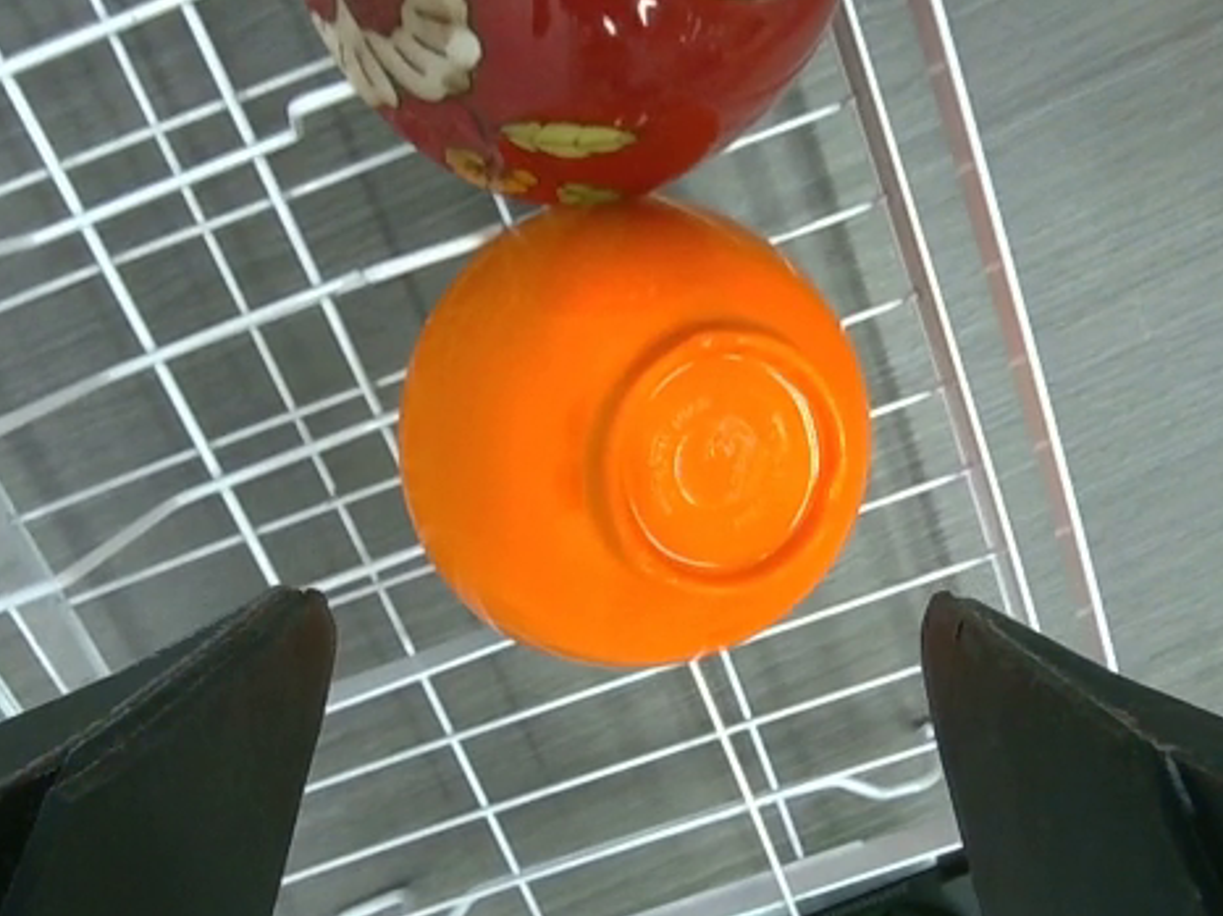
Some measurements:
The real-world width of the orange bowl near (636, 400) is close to one hundred five millimetres.
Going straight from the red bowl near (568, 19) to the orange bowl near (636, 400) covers sixty-nine millimetres.
